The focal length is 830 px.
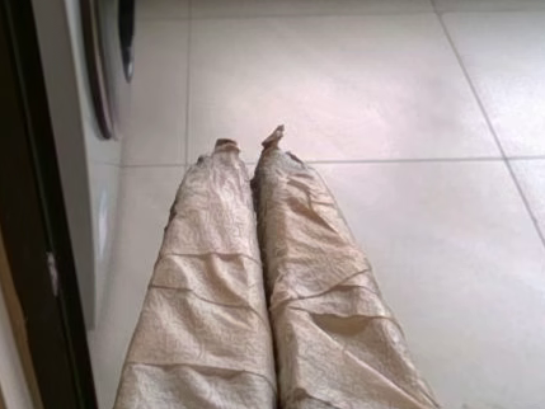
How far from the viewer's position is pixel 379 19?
2.060m

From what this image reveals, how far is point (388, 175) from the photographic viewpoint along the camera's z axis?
1.606m

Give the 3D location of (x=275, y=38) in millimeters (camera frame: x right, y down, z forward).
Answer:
(-1, -393, 1991)

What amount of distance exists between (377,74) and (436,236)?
0.531m

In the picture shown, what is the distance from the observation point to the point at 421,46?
1970 mm

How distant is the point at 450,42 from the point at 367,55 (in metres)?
0.198

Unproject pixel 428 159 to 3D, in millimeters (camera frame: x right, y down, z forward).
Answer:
(293, -86, 1643)

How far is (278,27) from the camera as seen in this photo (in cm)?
203.2

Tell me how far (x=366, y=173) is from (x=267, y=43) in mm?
526

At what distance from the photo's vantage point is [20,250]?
0.712 m

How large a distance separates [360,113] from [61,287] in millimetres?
1104

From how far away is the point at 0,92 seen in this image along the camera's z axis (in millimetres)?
606

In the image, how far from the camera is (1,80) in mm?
600

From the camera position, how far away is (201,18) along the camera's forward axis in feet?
6.781

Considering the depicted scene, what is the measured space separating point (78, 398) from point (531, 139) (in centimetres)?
115.6

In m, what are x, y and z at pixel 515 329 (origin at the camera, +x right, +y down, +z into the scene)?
(0.366, 0.192, 1.317)

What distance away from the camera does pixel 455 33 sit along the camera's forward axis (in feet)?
6.592
